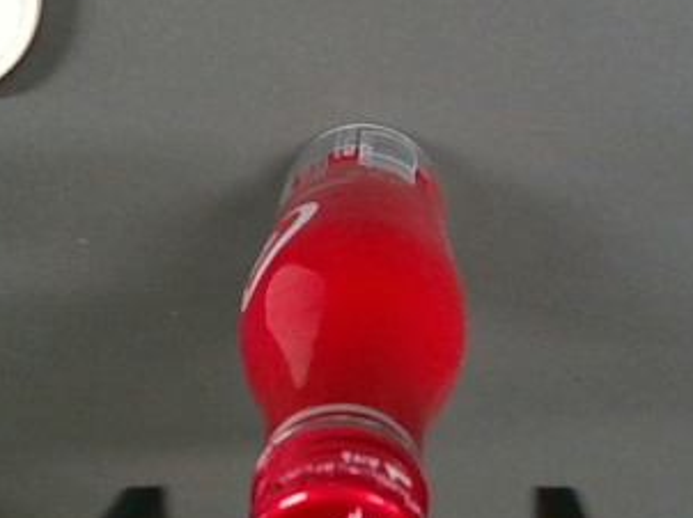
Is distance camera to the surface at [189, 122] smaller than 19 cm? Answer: No
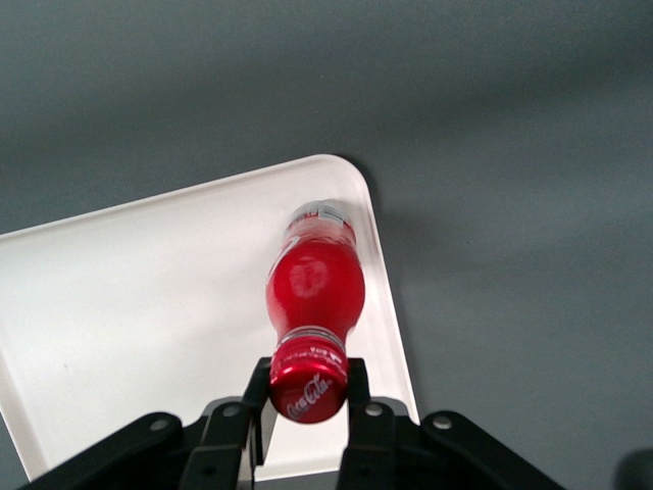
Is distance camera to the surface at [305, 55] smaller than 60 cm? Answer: Yes
